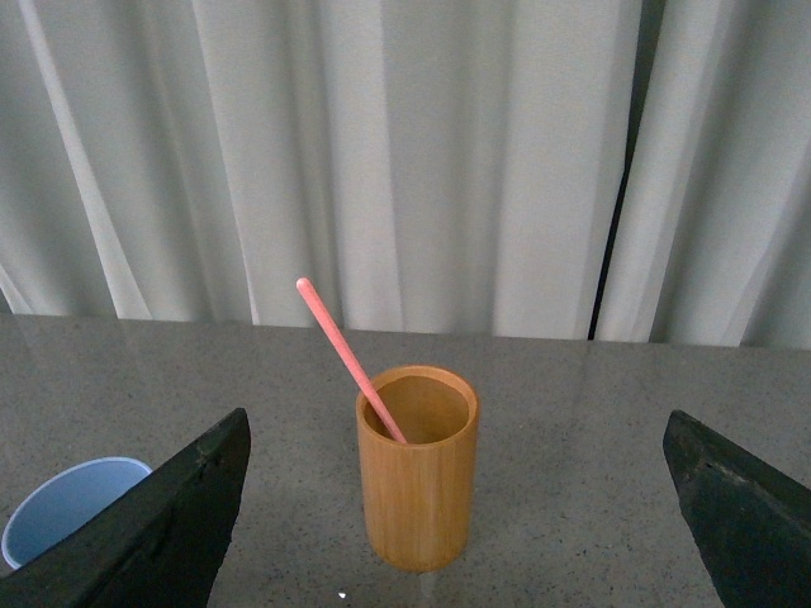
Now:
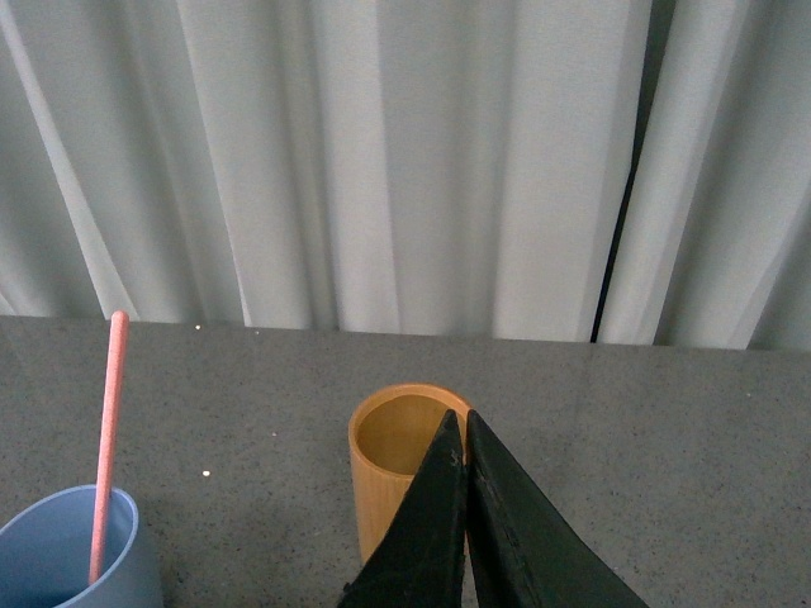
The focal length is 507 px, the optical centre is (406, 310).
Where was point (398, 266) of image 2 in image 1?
[401, 265]
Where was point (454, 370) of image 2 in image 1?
[455, 365]
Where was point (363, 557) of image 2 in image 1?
[369, 533]
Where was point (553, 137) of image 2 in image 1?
[548, 140]
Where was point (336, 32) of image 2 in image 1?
[343, 42]
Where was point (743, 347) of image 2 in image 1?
[735, 344]
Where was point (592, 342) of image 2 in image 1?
[589, 339]
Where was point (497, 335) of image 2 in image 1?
[496, 332]
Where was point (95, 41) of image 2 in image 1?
[117, 51]
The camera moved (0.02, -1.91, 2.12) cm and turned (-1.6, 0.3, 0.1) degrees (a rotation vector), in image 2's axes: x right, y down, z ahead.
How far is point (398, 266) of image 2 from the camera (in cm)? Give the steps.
Same point in image 1: (401, 265)
Lens distortion: small
With the camera's turn undone = (401, 265) rotated by (1.6, -0.3, -0.1) degrees = (398, 251)
Parallax in y = 251 − 266 = -15 px
Pixels from centre = 251 − 310 = -59 px
Depth = (focal length × move down − pixels from centre × move ahead) / parallax = (507 × (-1.91) − (-59) × 2.12) / (-15) = (-968.37 − (-125.08)) / (-15) = -843.29 / (-15) = 56.2 cm
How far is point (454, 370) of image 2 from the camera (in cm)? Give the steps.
Same point in image 1: (455, 365)
Lens distortion: small
With the camera's turn undone = (455, 365) rotated by (1.6, -0.3, -0.1) degrees = (452, 351)
Parallax in y = 351 − 370 = -19 px
Pixels from centre = 351 − 310 = 41 px
Depth = (focal length × move down − pixels from centre × move ahead) / parallax = (507 × (-1.91) − 41 × 2.12) / (-19) = (-968.37 − 86.92) / (-19) = -1055.29 / (-19) = 55.5 cm
